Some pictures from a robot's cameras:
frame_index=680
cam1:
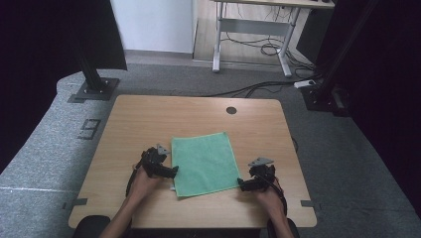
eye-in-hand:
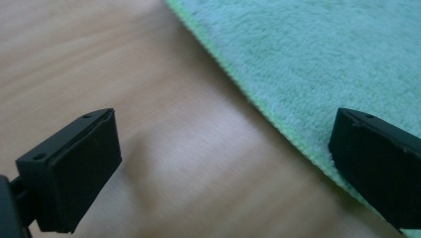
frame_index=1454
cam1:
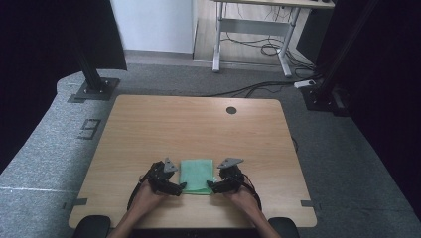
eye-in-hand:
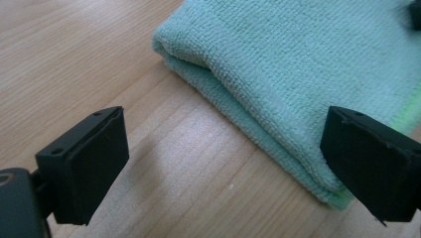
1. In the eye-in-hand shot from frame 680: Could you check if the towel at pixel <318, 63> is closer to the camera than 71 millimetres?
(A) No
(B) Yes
(A)
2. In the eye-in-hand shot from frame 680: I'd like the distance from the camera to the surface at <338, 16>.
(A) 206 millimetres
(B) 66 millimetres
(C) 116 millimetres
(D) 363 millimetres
(C)
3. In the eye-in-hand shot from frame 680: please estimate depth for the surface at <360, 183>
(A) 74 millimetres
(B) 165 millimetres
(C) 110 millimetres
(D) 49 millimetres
(A)
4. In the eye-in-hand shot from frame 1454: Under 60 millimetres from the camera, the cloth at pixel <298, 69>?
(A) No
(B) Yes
(A)
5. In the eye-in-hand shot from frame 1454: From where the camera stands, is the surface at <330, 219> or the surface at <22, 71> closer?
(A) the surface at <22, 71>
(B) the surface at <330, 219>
(B)
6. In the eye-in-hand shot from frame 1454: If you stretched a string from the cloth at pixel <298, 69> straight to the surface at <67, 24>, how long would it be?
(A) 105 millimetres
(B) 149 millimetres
(B)
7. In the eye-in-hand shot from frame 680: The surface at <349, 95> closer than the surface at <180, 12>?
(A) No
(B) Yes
(B)
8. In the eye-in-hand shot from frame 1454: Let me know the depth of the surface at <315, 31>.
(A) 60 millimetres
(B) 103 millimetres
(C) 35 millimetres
(B)
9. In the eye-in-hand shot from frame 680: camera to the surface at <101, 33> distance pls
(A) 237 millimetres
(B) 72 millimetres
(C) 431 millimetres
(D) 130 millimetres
(D)
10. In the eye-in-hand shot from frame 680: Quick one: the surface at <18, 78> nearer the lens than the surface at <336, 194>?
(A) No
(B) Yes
(A)
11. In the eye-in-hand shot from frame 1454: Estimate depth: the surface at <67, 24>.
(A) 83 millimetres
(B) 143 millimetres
(B)
